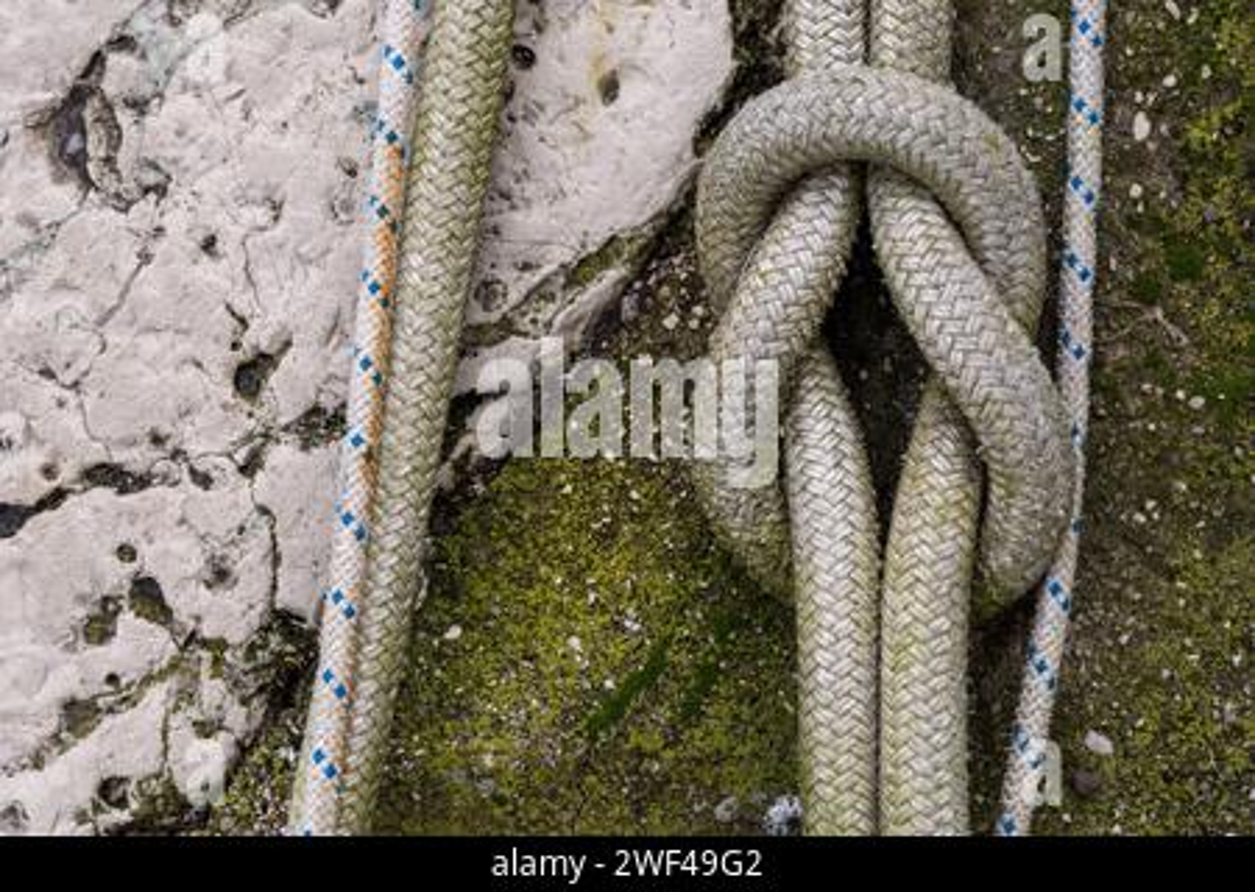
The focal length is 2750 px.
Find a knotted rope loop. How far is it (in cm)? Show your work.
Position in the image: (910, 263)
Edge pixels: (787, 85), (1066, 514)
Span in the image = √((1066 − 787)² + (514 − 85)²) = 512 px
True span ≈ 15.0 cm
Distance = focal length × true span ÷ span in the image = 2750 × 15.0 ÷ 512 = 80.6 cm
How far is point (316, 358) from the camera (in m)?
0.84
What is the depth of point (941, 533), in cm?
81.1
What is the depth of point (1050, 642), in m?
0.83
